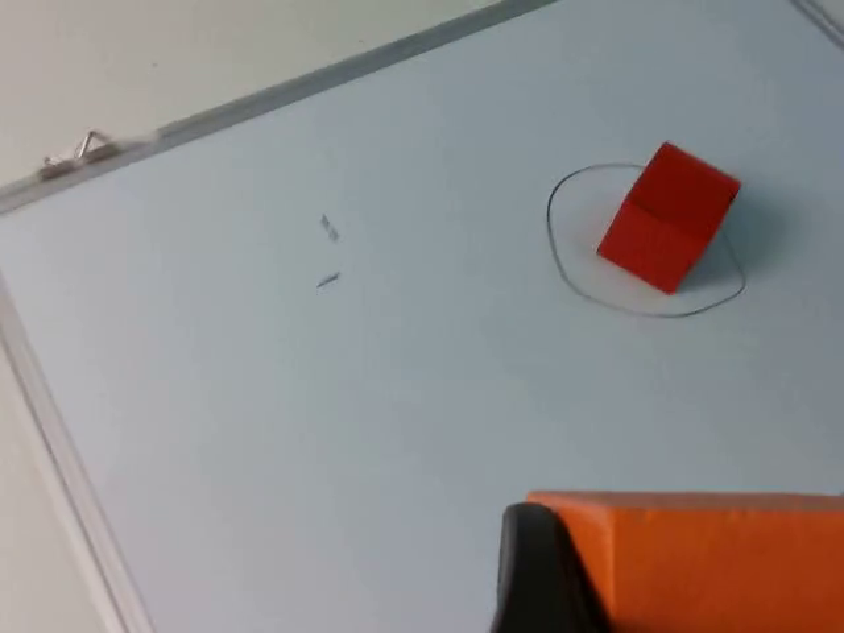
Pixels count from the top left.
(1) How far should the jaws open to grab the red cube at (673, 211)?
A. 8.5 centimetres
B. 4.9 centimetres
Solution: B
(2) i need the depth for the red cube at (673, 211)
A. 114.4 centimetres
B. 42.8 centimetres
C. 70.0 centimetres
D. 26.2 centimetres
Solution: B
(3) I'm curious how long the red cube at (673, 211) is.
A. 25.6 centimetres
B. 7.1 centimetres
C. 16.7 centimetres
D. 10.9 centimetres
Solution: B
